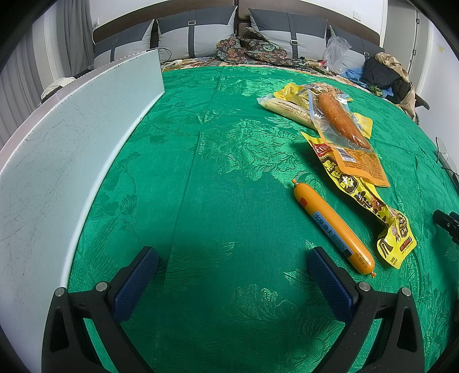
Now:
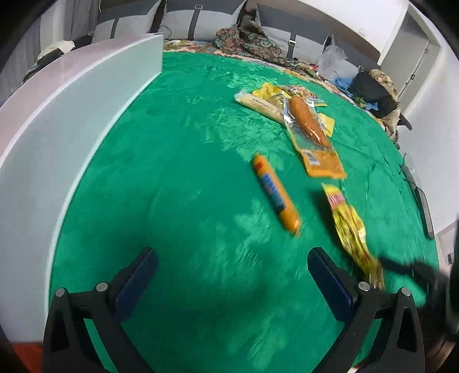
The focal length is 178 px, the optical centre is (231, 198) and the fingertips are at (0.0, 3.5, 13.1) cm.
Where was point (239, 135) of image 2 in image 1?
[271, 153]
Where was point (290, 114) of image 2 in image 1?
[320, 114]
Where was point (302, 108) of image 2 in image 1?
[334, 106]
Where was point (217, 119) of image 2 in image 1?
[238, 136]
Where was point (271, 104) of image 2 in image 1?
[298, 106]
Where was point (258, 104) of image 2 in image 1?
[285, 106]
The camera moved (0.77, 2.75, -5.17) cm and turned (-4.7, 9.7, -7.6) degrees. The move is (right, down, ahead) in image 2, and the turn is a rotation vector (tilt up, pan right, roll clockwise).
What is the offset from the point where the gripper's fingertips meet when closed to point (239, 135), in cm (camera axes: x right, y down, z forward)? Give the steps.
Same point in image 1: (271, 153)
Lens distortion: small
With the camera's turn undone = (271, 153) rotated by (4.7, -9.7, 7.6) degrees = (247, 142)
Disparity in x = 247 - 239 = 8 px, too small to triangulate
Depth by eye ≈ 22.6 cm
Right of the camera ≈ 1.0 cm
Down from the camera ≈ -8.3 cm
Offset = (right, down, depth) - fingertips = (1.0, -8.3, 22.6) - (0.0, 3.5, 13.1) = (1.0, -11.8, 9.5) cm
Is that point where the fingertips would close? no
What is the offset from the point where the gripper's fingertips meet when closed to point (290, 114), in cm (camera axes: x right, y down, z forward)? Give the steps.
Same point in image 1: (320, 114)
Lens distortion: too large to triangulate
Depth by eye ≈ 25.8 cm
Right of the camera ≈ 9.6 cm
Down from the camera ≈ -13.7 cm
Offset = (right, down, depth) - fingertips = (9.6, -13.7, 25.8) - (0.0, 3.5, 13.1) = (9.6, -17.2, 12.7) cm
Is that point where the fingertips would close? no
